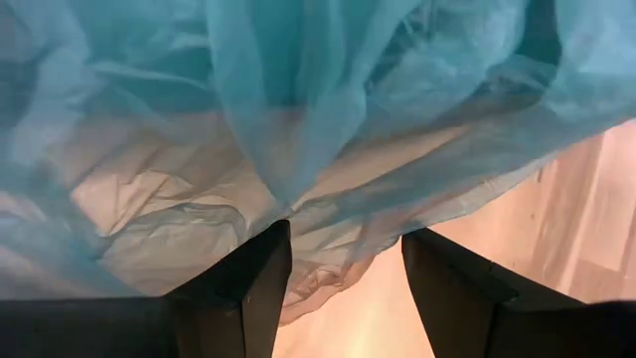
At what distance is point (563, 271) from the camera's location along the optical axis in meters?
0.301

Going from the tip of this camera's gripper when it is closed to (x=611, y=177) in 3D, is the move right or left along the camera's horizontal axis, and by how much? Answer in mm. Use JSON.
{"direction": "right", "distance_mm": 277}

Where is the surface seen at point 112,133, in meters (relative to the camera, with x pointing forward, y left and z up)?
(0.274, 0.179, 0.042)

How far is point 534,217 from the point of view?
30.2 cm

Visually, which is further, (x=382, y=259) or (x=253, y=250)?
(x=382, y=259)

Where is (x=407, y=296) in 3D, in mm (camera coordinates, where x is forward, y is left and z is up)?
(284, -77, -101)

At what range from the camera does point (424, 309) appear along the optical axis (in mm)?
88

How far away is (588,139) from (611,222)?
0.083m

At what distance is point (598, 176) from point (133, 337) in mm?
405

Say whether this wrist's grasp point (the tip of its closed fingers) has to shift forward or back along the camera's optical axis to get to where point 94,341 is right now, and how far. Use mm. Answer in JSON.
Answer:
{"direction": "back", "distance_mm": 74}

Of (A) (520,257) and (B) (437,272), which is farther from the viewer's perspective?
(A) (520,257)

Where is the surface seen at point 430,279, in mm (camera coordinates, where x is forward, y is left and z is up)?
(85, -29, -26)

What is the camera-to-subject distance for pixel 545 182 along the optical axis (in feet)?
1.005

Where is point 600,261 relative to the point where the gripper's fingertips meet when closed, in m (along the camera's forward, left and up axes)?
(0.196, -0.259, -0.056)

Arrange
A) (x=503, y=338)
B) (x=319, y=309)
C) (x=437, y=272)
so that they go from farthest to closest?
(x=319, y=309)
(x=437, y=272)
(x=503, y=338)

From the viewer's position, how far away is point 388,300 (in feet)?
0.926

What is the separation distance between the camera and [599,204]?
310 millimetres

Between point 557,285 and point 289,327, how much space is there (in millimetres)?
252

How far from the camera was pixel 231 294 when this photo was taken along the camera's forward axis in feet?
0.197

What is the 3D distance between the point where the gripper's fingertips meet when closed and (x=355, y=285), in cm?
18.4

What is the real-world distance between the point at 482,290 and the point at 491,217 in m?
0.267

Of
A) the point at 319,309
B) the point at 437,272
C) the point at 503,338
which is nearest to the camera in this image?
the point at 503,338

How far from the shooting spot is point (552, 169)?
308 millimetres

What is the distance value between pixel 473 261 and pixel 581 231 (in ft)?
1.040

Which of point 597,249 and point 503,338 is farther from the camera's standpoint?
point 597,249

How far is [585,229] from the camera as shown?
307 millimetres

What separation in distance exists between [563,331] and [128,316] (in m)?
0.057
